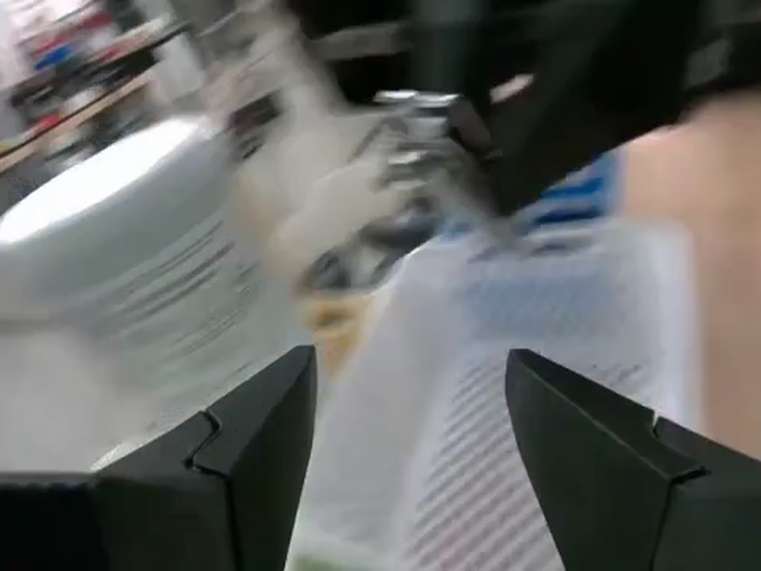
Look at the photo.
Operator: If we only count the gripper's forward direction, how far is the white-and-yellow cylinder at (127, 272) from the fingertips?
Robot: 3.9 inches
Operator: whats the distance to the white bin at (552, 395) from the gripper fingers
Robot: 1.3 inches
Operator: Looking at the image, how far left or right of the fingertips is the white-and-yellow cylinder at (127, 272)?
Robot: 4.2 inches left
